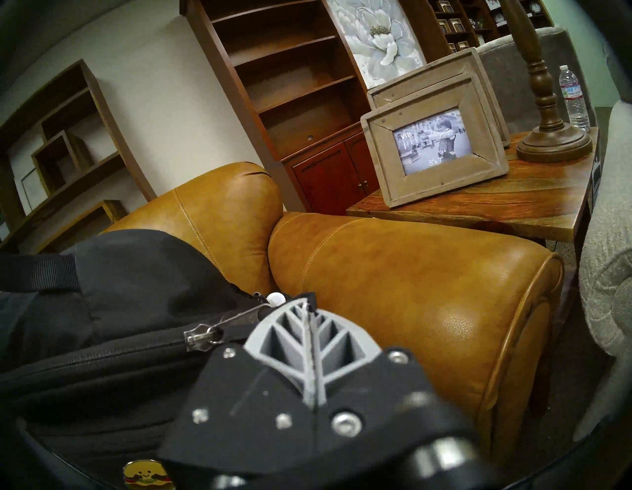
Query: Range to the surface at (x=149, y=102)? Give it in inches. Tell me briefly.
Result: In this image, the depth of the surface at (x=149, y=102) is roughly 54.6 inches.
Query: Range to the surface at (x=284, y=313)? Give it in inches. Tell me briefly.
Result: In this image, the depth of the surface at (x=284, y=313) is roughly 4.1 inches.
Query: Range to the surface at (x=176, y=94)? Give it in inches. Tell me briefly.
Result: In this image, the depth of the surface at (x=176, y=94) is roughly 57.1 inches.
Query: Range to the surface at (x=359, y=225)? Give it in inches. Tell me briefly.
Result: In this image, the depth of the surface at (x=359, y=225) is roughly 18.6 inches.
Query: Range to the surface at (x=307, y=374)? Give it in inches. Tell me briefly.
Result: In this image, the depth of the surface at (x=307, y=374) is roughly 2.7 inches.
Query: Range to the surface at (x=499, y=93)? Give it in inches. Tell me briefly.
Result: In this image, the depth of the surface at (x=499, y=93) is roughly 49.1 inches.
